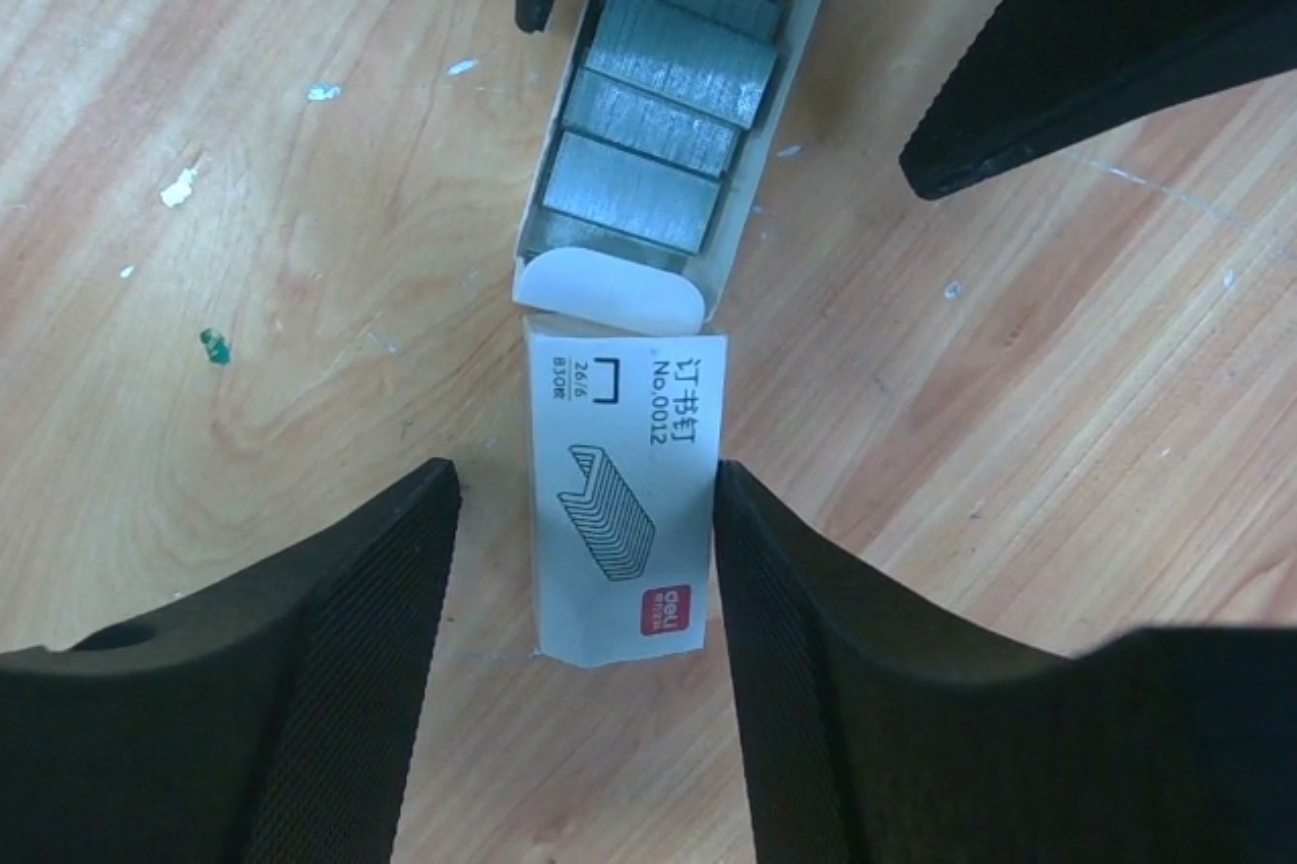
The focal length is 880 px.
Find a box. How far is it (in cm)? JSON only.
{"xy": [625, 354], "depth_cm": 13.0}
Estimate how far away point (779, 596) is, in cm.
9.1
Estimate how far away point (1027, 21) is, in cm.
11.2
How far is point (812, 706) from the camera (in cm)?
7.3
